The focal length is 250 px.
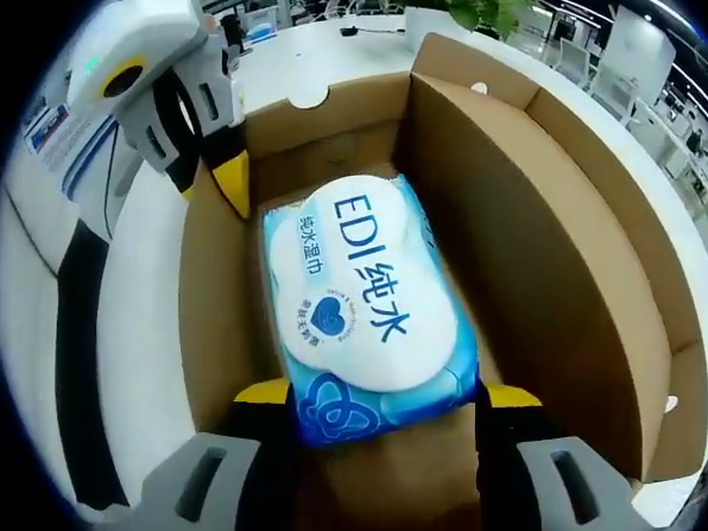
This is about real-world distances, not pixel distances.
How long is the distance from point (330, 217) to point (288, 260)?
0.094 ft

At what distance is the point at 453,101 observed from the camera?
0.383ft

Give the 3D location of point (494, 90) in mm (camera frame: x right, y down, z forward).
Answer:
(123, -164, 162)

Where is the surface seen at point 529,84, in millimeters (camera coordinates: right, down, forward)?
(167, -185, 155)

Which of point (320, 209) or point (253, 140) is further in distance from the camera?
point (253, 140)

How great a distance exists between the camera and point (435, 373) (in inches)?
3.41

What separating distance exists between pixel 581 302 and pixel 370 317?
89 mm

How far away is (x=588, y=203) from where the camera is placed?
0.10 metres

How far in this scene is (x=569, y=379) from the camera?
0.249 feet

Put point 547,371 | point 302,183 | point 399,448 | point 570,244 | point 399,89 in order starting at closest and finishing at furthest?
1. point 570,244
2. point 547,371
3. point 399,448
4. point 399,89
5. point 302,183

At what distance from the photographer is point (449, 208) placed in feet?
0.52

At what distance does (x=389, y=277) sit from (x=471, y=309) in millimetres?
80

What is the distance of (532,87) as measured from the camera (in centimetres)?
15.7

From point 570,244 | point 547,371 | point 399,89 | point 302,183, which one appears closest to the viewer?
point 570,244

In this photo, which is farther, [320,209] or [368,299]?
[320,209]

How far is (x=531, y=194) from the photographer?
8.6 cm

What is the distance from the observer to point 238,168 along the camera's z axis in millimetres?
137

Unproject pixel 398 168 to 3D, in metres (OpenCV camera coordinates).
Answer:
(0.038, -0.087, 0.209)

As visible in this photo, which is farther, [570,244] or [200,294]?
[200,294]

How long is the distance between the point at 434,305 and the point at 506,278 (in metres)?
0.05

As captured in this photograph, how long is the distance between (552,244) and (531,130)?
13.7 cm

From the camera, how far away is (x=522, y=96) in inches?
6.61

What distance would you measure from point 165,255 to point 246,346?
0.557 ft
